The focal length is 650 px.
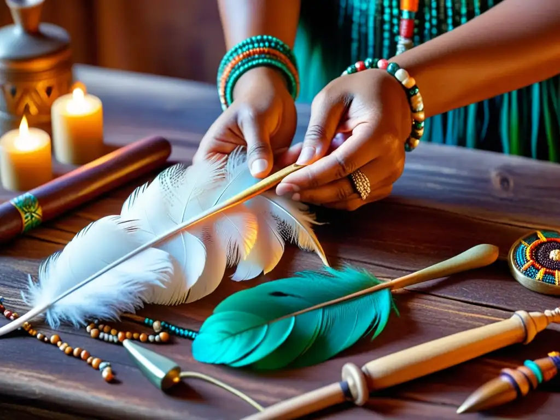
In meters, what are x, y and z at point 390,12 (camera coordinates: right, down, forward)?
(0.20, -0.36, 1.19)

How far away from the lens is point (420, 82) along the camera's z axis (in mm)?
957

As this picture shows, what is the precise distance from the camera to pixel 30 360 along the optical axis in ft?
2.22

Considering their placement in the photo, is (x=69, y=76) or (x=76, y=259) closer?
(x=76, y=259)

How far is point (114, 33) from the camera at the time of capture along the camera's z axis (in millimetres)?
1941

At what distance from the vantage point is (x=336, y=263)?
2.75ft

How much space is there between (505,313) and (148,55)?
153 cm

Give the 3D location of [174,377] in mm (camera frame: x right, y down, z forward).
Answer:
(-104, 164, 640)

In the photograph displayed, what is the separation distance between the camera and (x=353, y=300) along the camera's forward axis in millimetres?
755

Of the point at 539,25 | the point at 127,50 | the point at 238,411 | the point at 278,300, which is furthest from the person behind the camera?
the point at 127,50

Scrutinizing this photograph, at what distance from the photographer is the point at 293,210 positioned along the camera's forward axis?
882mm

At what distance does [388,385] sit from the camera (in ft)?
2.10

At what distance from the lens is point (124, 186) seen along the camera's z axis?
3.27 ft

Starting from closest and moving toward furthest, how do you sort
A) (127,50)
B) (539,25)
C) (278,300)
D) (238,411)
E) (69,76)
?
(238,411) → (278,300) → (539,25) → (69,76) → (127,50)

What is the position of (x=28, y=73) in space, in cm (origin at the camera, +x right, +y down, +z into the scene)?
(-41, -22, 105)

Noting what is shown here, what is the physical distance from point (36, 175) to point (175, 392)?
0.49m

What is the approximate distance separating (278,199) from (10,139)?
1.43 ft

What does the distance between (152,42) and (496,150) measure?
114cm

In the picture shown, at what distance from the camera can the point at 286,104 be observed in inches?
39.8

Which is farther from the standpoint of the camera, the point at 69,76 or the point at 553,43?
the point at 69,76

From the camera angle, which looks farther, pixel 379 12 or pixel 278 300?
pixel 379 12

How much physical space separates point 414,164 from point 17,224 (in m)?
0.62

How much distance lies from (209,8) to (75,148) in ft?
3.18
